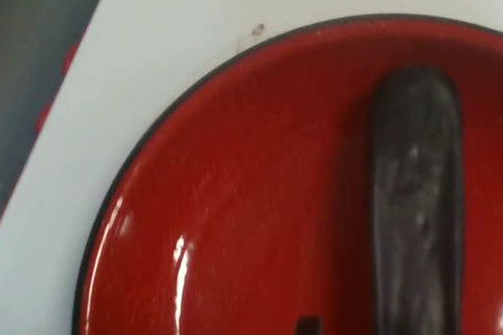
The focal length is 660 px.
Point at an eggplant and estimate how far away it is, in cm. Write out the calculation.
Pixel: (417, 251)
Edges: (373, 254), (462, 251)
Apparent span = sqrt((462 - 373)**2 + (254 - 251)**2) = 89 px
Actual span ~ 3.5 cm
Depth = focal length * actual span / apparent span = 660 * 3.5 / 89 = 26.0 cm
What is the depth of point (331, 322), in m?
0.278
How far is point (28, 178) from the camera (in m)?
0.287
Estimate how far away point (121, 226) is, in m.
0.266
